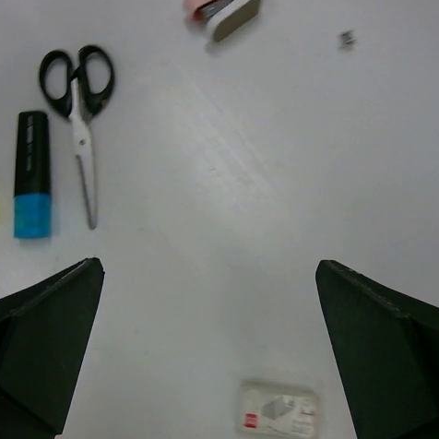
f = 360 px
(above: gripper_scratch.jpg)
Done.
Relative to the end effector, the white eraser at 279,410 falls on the right.
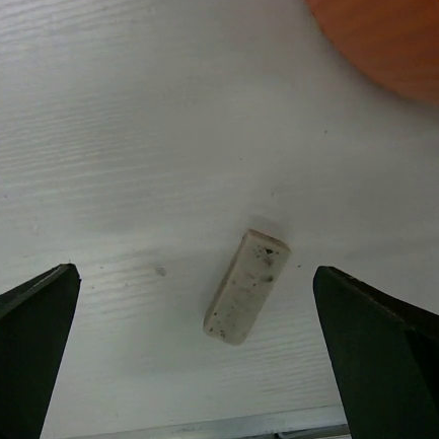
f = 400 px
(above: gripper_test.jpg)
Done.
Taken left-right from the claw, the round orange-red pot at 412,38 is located 5.2cm to the right.
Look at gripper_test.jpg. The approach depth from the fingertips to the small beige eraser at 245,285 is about 1.1cm.
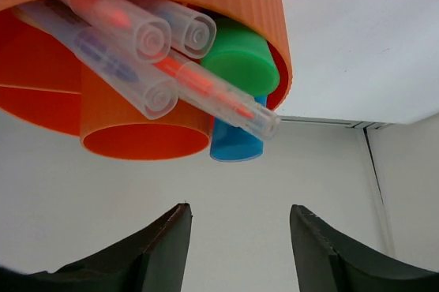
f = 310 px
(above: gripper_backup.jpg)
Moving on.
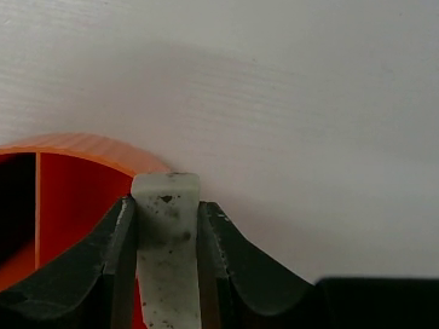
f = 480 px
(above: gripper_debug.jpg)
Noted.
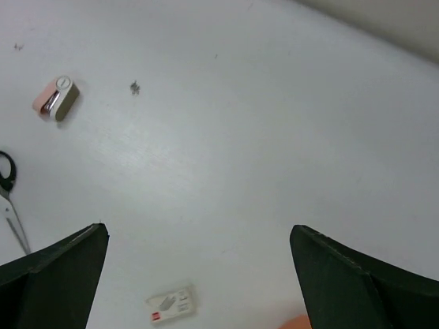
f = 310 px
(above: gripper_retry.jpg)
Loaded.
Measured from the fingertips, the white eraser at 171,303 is 26.2cm away.
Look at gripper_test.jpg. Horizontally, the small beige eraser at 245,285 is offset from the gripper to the right.
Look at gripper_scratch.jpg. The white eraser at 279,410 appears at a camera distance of 24.7cm.
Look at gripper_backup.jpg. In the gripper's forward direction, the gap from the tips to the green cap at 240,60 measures 1.8cm.
